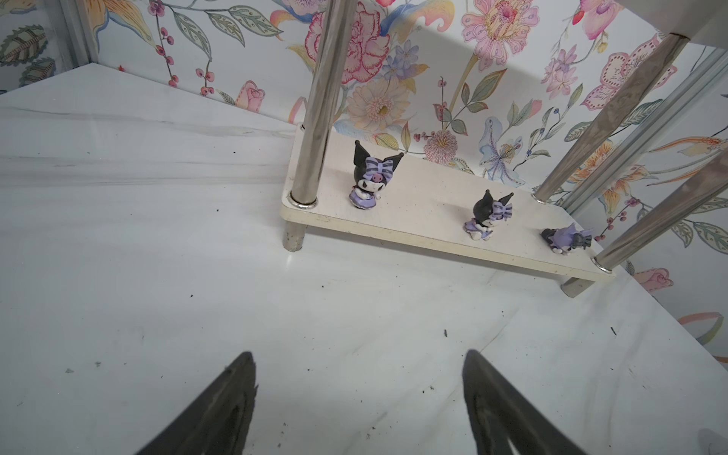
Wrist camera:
depth separation the spot at [128, 366] to the spot at [570, 349]: 15.9cm
point-to-point distance the spot at [128, 366]–the spot at [570, 349]: 47.0cm
the spot at [413, 320] depth (from camera): 28.5cm
the spot at [283, 293] distance to camera: 25.4cm
the spot at [283, 293]–the spot at [413, 320] distance: 14.5cm
